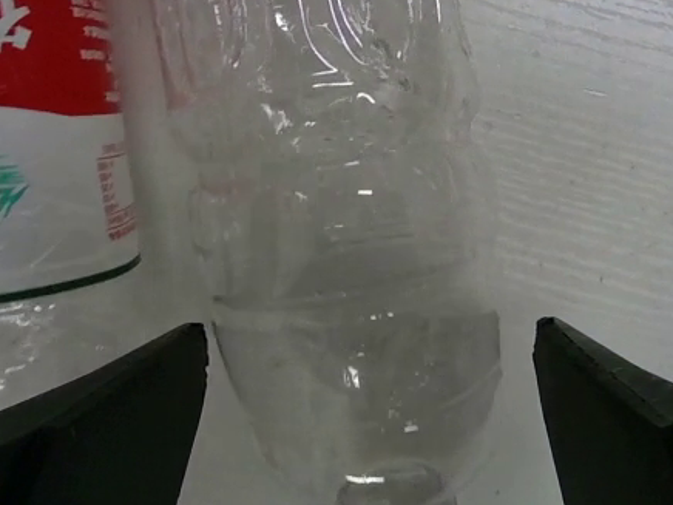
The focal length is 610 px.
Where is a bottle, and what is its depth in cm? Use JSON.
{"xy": [318, 65], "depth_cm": 15.7}
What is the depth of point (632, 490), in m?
0.091
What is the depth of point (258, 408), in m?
0.181
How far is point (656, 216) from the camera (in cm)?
16.3
